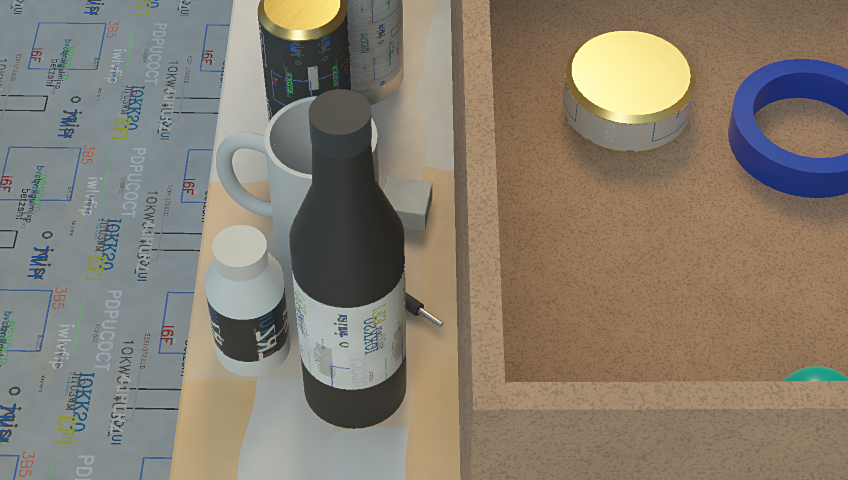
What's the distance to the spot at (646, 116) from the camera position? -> 106.2 centimeters
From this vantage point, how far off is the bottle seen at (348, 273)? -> 84.8 centimeters
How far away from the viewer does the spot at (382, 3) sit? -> 105.4 centimeters
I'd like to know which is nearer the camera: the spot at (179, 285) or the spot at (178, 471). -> the spot at (178, 471)
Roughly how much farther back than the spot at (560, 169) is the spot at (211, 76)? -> 134.9 centimeters
